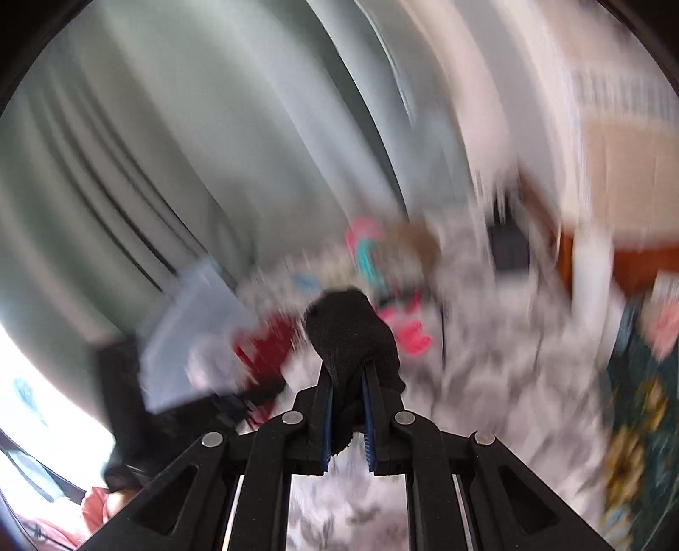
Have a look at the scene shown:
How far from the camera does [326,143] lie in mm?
346

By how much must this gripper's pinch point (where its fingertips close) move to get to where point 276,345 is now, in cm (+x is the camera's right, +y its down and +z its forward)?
(-6.1, 0.6, 9.4)

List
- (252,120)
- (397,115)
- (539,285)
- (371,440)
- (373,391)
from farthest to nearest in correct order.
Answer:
(252,120)
(397,115)
(539,285)
(373,391)
(371,440)

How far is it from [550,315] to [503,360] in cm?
7.7

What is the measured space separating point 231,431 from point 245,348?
8.6cm

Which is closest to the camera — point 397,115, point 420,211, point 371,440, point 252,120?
point 371,440

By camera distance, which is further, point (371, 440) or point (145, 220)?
point (145, 220)

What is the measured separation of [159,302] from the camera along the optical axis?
49.5 centimetres

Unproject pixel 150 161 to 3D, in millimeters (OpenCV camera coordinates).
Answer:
(-432, -304, 402)

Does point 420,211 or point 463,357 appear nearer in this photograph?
point 463,357

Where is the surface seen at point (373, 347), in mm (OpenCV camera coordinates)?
(13, 21, 110)

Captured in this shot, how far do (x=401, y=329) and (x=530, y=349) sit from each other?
160 mm

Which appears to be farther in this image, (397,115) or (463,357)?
(397,115)

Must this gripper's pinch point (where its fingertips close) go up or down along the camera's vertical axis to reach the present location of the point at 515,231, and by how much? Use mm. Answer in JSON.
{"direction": "up", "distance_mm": 101}

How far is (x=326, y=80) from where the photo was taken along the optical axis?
0.264m

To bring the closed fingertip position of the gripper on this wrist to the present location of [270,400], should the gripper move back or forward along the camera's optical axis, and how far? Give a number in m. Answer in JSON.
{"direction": "forward", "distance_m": 0.066}

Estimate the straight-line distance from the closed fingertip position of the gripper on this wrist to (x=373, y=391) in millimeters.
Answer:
40

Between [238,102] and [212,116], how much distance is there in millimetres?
60

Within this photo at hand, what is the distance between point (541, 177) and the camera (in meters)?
0.202

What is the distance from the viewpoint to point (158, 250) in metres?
0.495

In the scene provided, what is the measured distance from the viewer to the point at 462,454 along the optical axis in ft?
0.203

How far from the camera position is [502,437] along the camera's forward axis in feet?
0.567

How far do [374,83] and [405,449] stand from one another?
1.260 feet

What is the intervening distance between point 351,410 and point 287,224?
48.5 cm

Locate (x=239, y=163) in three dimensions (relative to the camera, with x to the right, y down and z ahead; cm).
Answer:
(-19.3, -25.0, 41.3)

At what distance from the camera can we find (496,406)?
0.196m

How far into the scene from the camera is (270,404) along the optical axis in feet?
0.633
